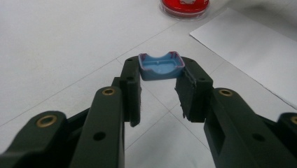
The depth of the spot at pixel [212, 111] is 7.9 centimeters.
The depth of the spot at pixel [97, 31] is 21.6 centimeters.
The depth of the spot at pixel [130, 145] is 13.3 centimeters.
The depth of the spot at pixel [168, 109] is 15.3 centimeters.
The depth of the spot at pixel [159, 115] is 15.0 centimeters.
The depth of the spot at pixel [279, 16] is 24.6 centimeters.
